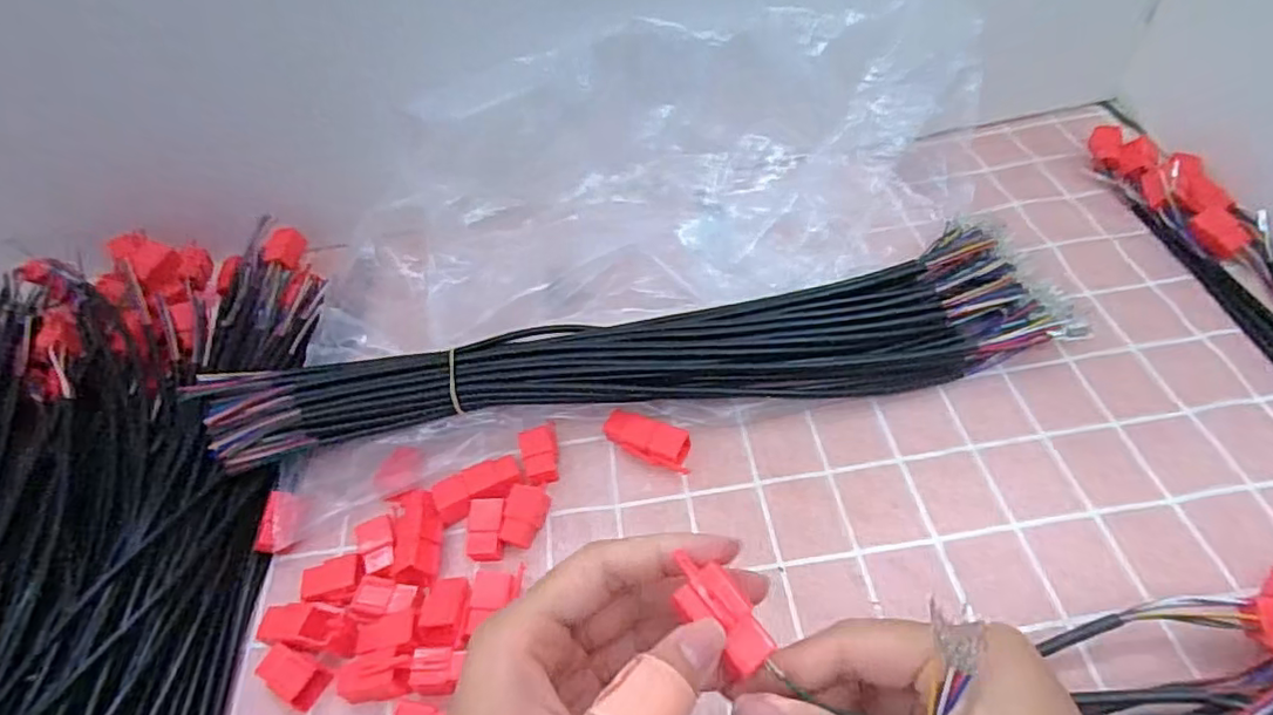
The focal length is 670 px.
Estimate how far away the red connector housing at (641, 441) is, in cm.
38.7
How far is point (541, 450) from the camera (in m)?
0.39
